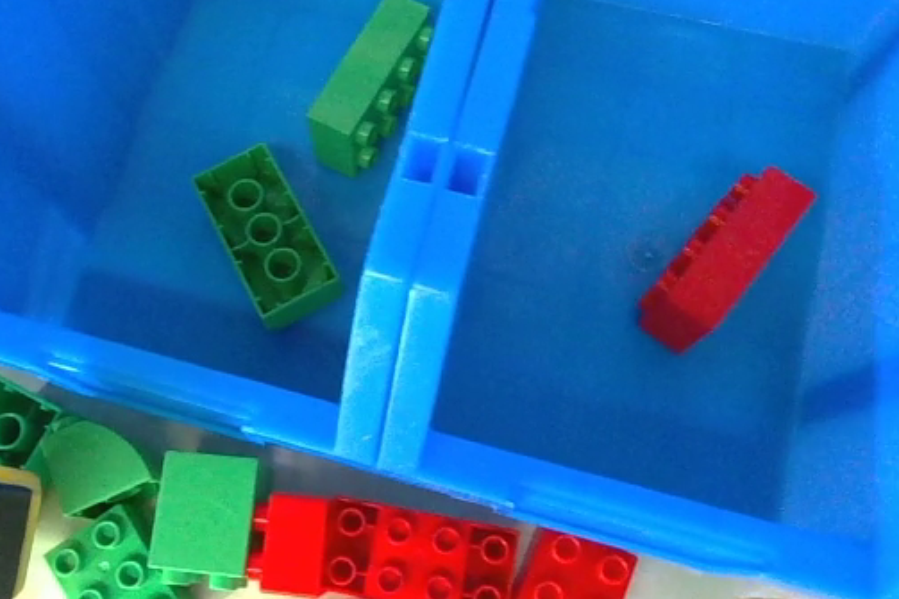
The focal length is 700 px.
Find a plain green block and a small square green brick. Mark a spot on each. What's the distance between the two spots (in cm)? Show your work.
Plain green block: at (286, 270), depth ~ 26.1 cm
Small square green brick: at (206, 503), depth ~ 22.8 cm
Gap across the image ~ 8.4 cm
Depth gap = 26.1 - 22.8 = 3.3 cm
Straight-line distance = sqrt(gap across the image**2 + depth gap**2) = sqrt(8.4**2 + 3.3**2) = 9.0 cm
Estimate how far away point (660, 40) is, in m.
0.292
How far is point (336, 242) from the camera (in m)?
0.278
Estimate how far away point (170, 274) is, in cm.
27.9
